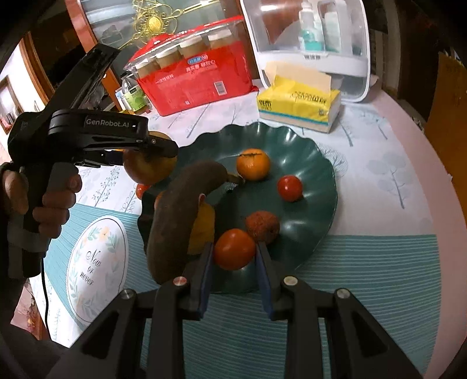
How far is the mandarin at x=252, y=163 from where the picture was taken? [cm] 19.5
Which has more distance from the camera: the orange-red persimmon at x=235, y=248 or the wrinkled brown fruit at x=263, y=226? wrinkled brown fruit
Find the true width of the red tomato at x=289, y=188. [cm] 2.8
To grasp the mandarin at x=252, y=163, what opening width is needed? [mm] 40
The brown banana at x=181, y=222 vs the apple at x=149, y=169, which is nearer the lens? brown banana
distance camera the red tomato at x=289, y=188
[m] 0.177
